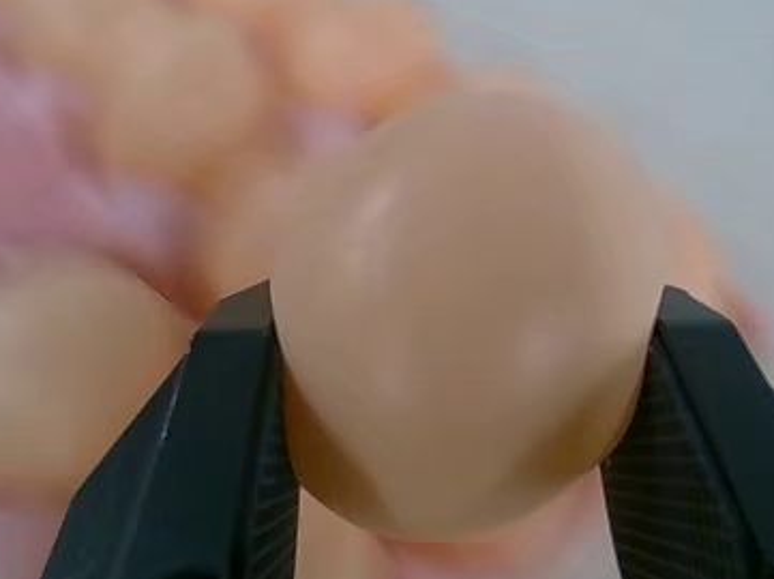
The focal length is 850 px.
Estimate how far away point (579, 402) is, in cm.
7.3
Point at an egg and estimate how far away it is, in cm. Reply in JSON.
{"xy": [470, 264], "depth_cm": 7.2}
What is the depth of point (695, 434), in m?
0.065
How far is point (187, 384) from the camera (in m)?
0.070
